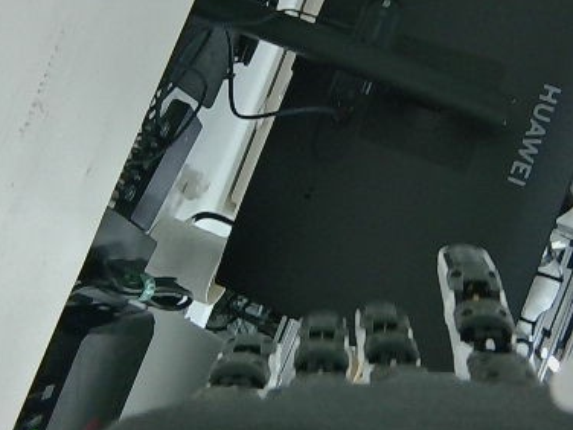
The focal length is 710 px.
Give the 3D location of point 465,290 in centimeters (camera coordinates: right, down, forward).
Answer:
(5.3, 2.2, 20.6)

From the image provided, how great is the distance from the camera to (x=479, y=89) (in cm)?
65.4

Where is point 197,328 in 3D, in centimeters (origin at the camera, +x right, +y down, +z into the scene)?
(-10.9, 14.0, 89.0)

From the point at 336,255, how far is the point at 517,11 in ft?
1.051

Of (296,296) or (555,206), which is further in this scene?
(296,296)

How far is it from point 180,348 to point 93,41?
0.509 m

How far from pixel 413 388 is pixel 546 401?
1.7cm

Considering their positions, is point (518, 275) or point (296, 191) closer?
point (518, 275)

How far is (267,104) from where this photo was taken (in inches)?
41.22

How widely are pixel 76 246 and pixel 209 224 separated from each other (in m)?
0.441

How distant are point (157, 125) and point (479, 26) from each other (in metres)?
0.354

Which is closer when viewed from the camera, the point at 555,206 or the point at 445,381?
the point at 445,381

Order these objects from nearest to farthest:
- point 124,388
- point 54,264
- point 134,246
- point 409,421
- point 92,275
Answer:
1. point 409,421
2. point 54,264
3. point 92,275
4. point 134,246
5. point 124,388

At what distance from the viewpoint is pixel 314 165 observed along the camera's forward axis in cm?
77.9

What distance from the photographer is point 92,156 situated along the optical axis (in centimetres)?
51.1

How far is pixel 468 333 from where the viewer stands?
192 millimetres

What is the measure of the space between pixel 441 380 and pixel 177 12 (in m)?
0.485

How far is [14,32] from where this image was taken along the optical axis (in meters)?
0.385

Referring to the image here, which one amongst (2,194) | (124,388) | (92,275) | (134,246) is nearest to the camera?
(2,194)

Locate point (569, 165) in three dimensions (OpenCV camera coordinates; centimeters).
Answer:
(28.0, -4.9, 68.4)

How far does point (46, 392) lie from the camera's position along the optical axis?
26.35 inches

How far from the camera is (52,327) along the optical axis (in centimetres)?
56.4

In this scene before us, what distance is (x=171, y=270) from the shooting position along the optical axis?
84.8cm
